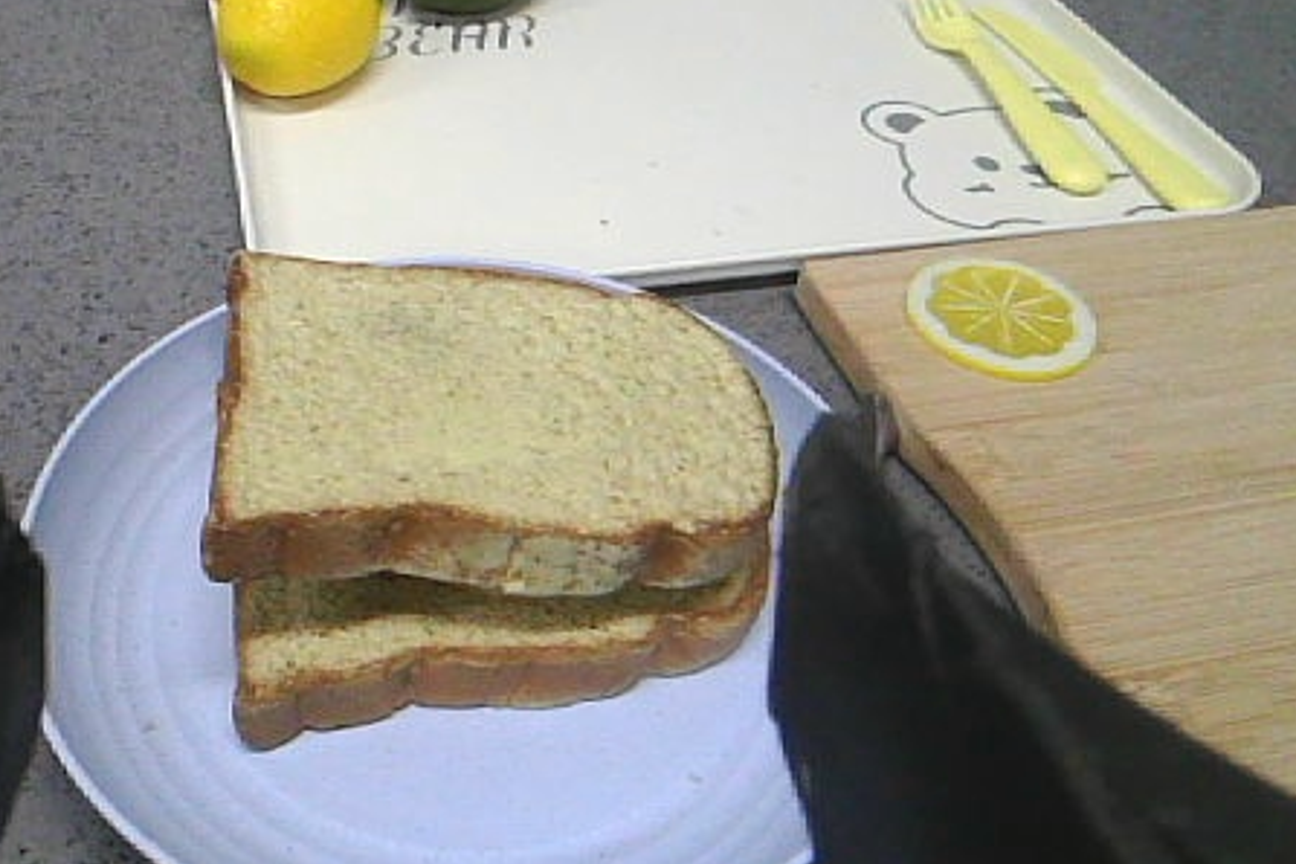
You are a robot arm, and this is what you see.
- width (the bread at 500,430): 13.8cm
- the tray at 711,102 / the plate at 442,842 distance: 35.0cm
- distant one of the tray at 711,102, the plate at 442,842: the tray
